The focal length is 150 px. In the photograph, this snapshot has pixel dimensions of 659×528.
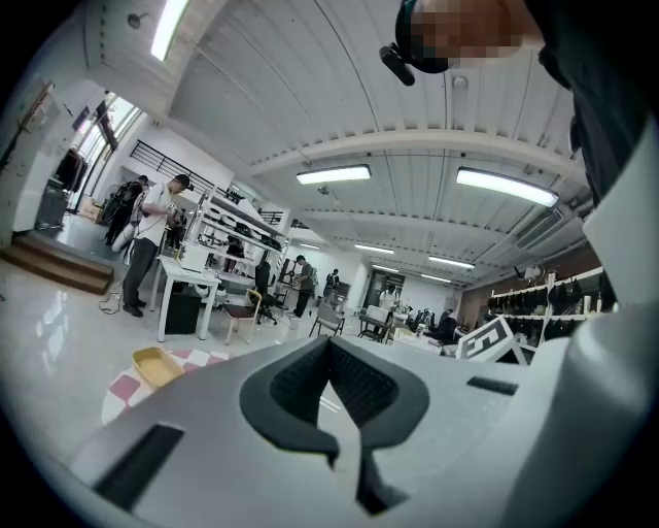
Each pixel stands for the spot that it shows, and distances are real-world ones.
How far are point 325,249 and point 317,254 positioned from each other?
35.2cm

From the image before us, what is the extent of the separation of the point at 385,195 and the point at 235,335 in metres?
3.339

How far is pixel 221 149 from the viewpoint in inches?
84.45

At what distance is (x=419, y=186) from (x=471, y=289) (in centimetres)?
462.1

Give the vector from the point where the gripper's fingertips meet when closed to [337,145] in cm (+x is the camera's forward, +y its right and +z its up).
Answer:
(156.8, 10.6, 151.2)

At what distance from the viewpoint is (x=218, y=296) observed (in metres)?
2.388

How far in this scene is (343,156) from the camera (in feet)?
6.558

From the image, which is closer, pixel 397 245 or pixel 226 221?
pixel 226 221

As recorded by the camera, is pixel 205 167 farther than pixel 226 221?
Yes

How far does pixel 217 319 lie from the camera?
208.5 centimetres

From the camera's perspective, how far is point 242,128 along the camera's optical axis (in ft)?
5.756

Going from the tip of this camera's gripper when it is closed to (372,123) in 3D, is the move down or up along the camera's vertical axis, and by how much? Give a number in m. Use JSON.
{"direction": "up", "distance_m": 1.591}

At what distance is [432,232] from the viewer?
313.0 centimetres

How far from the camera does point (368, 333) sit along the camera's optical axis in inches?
127.12

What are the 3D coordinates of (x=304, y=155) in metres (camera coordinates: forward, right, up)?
(1.939, -0.339, 1.521)

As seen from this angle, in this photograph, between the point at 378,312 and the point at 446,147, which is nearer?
the point at 446,147

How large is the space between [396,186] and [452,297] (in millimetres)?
4685

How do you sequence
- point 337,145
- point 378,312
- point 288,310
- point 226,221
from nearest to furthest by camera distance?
1. point 337,145
2. point 226,221
3. point 378,312
4. point 288,310

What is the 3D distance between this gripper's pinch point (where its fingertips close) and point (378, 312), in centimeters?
343.1

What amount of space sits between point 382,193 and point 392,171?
1.912 ft

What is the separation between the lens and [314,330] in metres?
3.281

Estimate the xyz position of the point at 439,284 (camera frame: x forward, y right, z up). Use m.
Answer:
(4.838, 3.973, -0.788)

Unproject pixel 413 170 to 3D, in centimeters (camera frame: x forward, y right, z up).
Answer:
(181.4, 118.4, 127.1)

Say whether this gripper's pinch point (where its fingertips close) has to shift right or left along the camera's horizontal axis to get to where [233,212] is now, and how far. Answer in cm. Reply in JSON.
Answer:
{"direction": "left", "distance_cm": 189.2}

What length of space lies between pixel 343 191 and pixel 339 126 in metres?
1.425

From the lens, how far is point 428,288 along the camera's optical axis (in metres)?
4.940

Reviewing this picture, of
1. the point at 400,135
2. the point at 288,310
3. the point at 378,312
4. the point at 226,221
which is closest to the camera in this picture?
the point at 400,135
